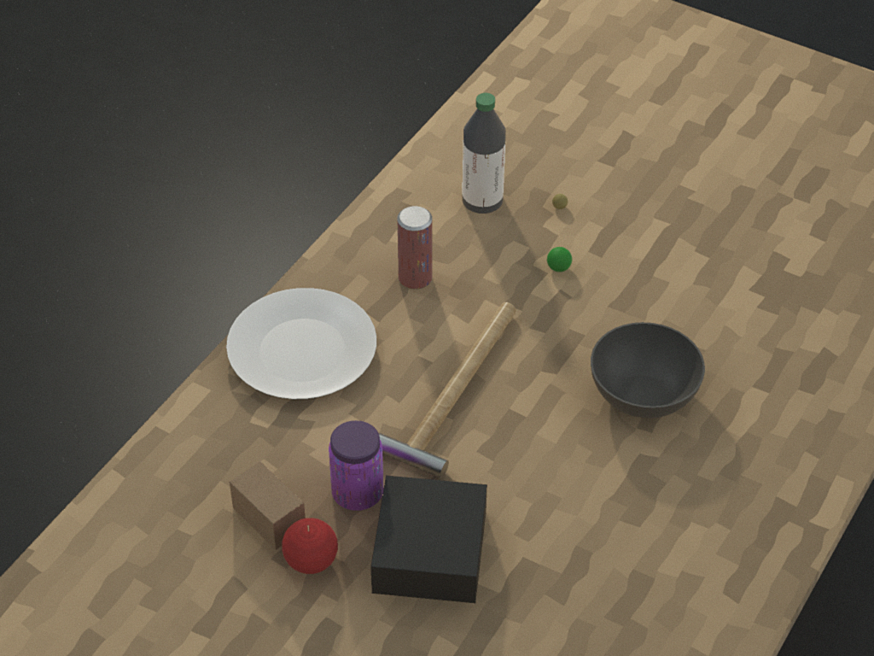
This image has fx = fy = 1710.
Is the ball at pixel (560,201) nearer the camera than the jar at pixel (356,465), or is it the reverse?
the jar

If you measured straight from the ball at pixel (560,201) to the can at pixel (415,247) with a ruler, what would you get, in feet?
1.0 feet

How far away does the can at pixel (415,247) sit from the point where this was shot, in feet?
8.5 feet

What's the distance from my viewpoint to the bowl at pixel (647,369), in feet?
8.3 feet

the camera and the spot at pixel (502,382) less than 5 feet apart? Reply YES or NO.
NO

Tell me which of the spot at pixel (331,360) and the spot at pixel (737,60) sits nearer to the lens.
the spot at pixel (331,360)

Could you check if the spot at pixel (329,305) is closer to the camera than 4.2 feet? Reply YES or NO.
NO

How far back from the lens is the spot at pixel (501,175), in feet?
9.0 feet

